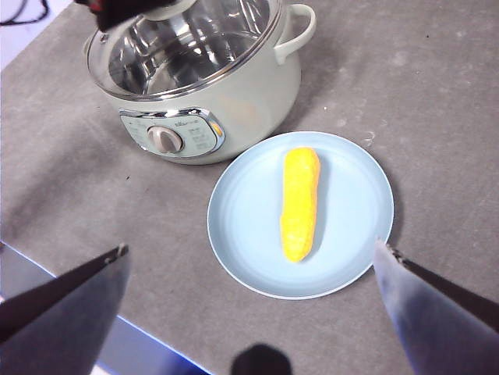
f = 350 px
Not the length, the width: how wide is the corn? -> 3.6 cm.
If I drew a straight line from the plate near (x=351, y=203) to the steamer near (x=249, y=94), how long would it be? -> 16.3 cm.
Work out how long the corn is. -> 13.0 cm.
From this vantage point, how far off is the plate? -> 38.6 cm.
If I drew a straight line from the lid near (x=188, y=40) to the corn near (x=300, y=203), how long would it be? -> 31.6 cm.
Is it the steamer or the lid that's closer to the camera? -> The steamer.
